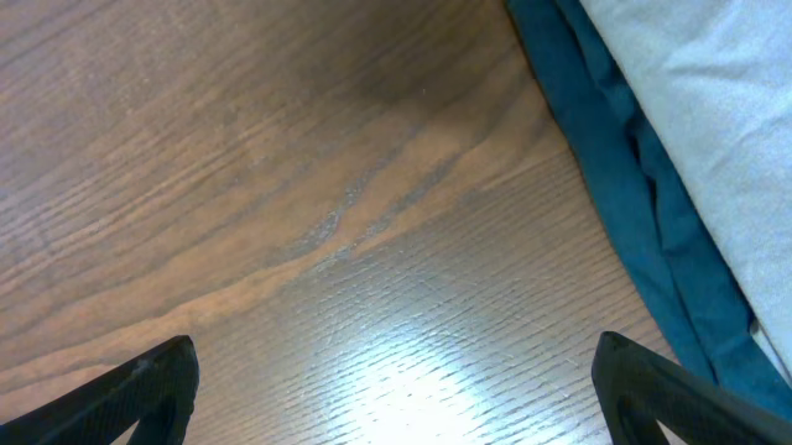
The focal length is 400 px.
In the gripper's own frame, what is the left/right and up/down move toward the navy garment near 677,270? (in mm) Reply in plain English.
To line the gripper up with the navy garment near 677,270 in its own frame, it should move 137 mm right and 30 mm down.
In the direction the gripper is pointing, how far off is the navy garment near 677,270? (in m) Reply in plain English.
Along the tool axis, the navy garment near 677,270 sits beyond the tool tip by 0.094 m.
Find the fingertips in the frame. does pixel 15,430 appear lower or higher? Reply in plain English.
In the frame, pixel 15,430 appears lower than the fingertips.
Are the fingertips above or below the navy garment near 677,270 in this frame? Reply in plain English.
In the frame, the fingertips are below the navy garment near 677,270.
